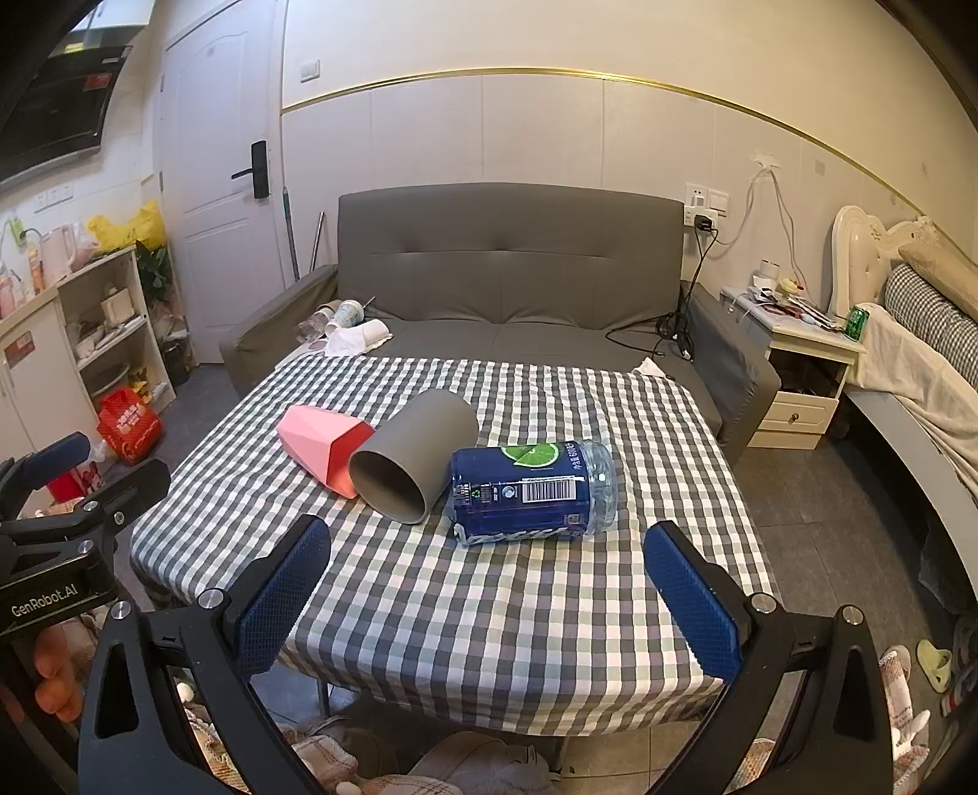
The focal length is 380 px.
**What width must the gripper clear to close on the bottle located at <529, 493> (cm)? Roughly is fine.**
6 cm

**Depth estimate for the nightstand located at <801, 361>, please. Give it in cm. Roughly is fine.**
101 cm

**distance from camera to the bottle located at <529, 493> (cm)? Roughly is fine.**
24 cm

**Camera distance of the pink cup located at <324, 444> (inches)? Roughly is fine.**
11 in

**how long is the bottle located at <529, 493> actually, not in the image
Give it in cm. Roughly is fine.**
11 cm

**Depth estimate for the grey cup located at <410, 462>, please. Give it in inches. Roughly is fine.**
10 in

